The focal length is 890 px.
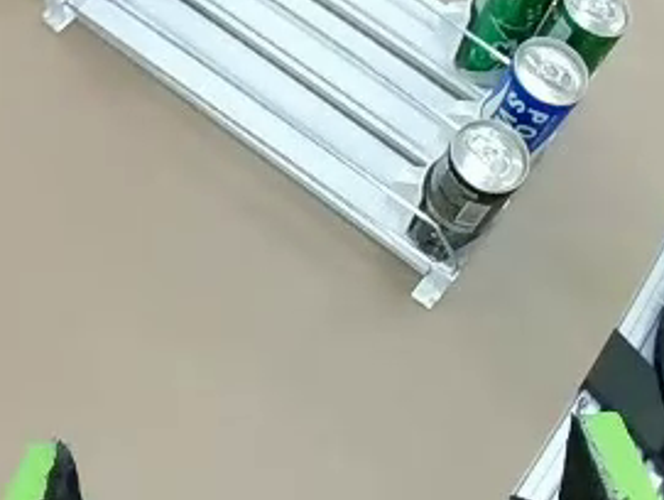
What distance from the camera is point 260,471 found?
57.1 cm

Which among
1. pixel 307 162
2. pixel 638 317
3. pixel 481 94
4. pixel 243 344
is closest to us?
pixel 243 344

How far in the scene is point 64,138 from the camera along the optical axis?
0.63 meters

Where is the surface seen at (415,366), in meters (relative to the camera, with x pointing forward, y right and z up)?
(0.616, 0.059, -0.081)

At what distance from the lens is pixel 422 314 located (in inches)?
24.85

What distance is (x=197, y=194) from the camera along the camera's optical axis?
634 millimetres

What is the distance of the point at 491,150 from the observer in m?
0.54

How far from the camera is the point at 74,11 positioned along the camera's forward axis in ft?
2.19

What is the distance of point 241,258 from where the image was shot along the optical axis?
2.041 ft

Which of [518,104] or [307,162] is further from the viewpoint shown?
[307,162]

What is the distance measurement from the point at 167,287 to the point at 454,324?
0.671ft

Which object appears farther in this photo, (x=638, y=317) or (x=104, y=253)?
(x=638, y=317)

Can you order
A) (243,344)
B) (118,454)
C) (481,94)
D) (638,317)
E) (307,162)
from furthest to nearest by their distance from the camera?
(638,317) → (481,94) → (307,162) → (243,344) → (118,454)

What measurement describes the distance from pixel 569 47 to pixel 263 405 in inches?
12.25

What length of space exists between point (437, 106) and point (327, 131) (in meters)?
0.09

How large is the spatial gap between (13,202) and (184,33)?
0.626ft

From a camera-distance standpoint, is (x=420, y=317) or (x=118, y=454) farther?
(x=420, y=317)

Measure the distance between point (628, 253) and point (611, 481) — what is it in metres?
0.59

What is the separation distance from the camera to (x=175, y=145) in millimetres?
645

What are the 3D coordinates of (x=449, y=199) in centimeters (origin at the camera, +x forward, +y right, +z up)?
(56.2, 7.5, 3.2)

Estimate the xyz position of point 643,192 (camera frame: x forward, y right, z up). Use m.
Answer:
(0.703, 0.258, 0.045)

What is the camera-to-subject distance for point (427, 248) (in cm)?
63.6

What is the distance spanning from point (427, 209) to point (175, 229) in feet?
0.58
